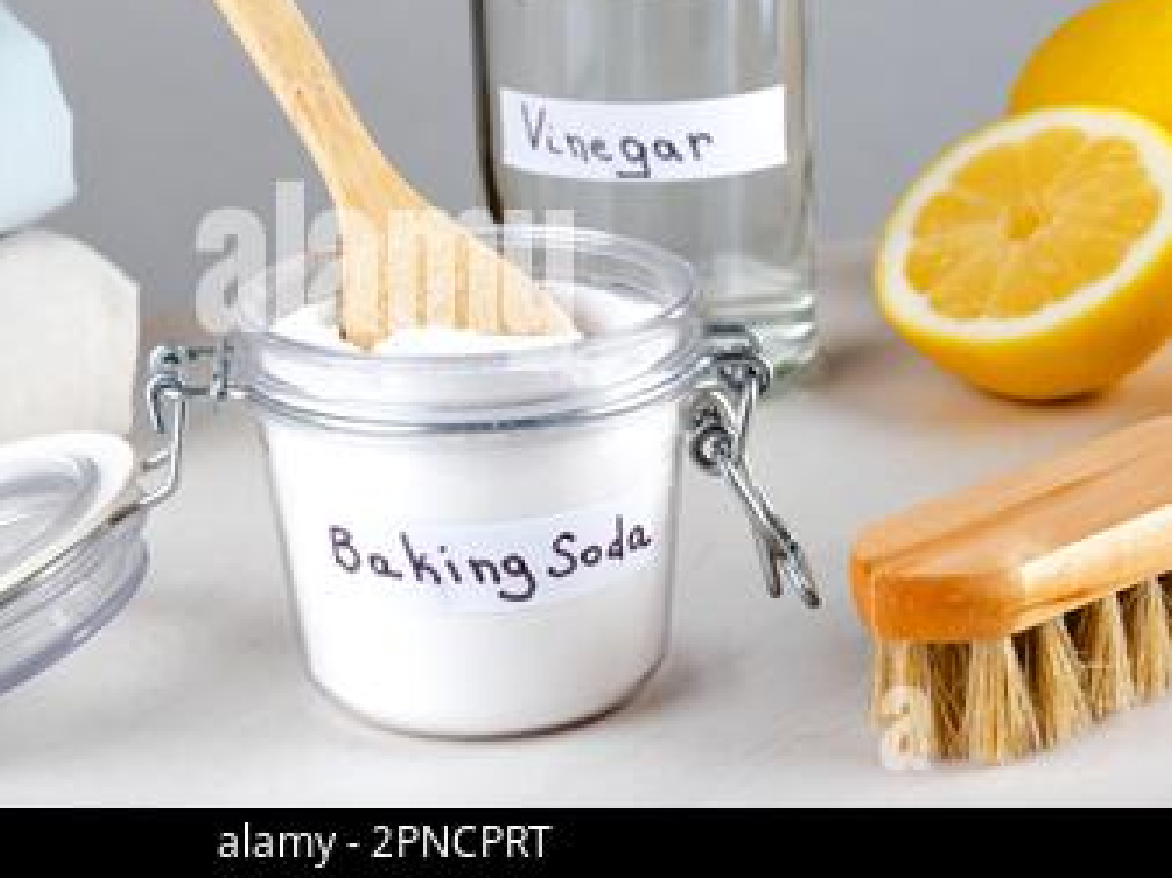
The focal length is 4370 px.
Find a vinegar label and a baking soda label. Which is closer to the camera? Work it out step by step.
Vinegar label: at (645, 138), depth: about 104.4 cm
Baking soda label: at (488, 557), depth: about 87.5 cm
Comparison: 87.5 < 104.4
Closer to the camera: baking soda label
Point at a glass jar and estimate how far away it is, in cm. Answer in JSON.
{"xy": [491, 494], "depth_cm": 87.7}
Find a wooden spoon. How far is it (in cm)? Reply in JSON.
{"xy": [323, 113], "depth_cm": 94.3}
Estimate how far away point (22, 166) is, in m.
1.036
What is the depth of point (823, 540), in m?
0.986
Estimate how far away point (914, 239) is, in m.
1.082
